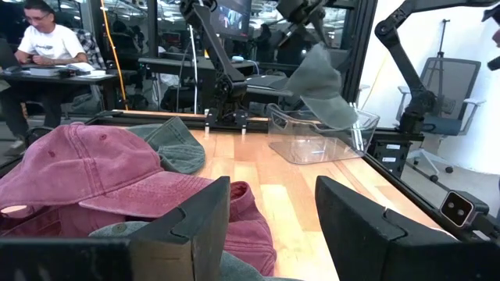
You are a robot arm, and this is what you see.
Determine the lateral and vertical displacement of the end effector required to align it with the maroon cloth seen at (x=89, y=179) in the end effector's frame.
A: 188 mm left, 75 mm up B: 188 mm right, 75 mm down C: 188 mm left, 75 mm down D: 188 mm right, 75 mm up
C
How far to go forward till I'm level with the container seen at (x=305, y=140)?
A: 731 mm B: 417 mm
B
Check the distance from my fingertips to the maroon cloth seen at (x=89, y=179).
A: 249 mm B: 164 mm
A
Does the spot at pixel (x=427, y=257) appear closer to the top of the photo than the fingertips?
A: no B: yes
A
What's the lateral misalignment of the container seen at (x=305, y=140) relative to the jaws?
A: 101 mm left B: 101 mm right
B
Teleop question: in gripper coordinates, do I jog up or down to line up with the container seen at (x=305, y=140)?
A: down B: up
A
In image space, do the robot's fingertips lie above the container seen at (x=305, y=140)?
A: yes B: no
B
